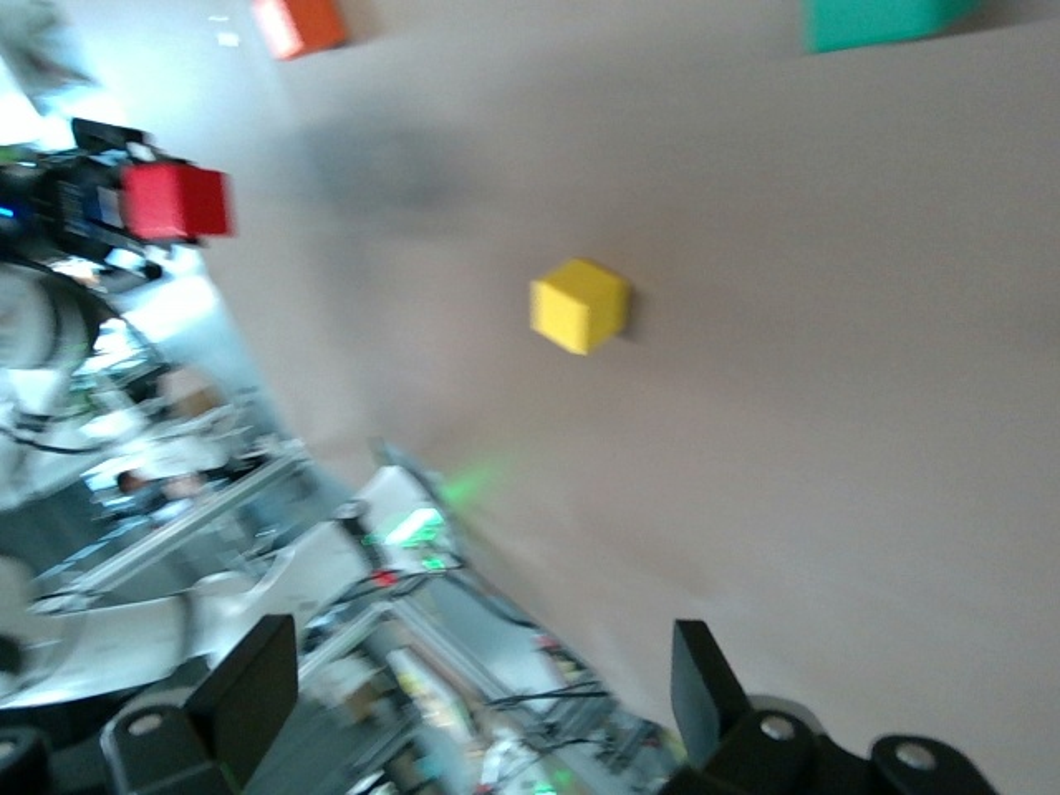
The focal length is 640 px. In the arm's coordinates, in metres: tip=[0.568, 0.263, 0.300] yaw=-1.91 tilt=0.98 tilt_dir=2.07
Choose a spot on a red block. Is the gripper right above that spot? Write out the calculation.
Red block: at (174, 199)
Where the gripper would land: (926, 216)
Gap right in the image ≈ -0.431 m
Gap up in the image ≈ -0.066 m, after correcting for the viewing angle (in raw pixels, the point is above the landing spot)
Image right, in the arm's axes = (cos(yaw), sin(yaw)) = (cos(-1.91), sin(-1.91)) = (-0.333, -0.943)
Image up, in the arm's axes = (-sin(yaw), cos(yaw)) = (0.943, -0.333)
Move = gap right × image right + gap up × image up = -0.431 × (-0.333, -0.943) + (-0.066) × (0.943, -0.333) = (0.081, 0.428) m
Goal = tip + move = (0.568, 0.263) + (0.081, 0.428) = (0.649, 0.691) m
Length of the move = √(0.081² + 0.428²) = 0.436 m
Lined up (within 0.02 m)? 0.436 ≥ 0.02, so no
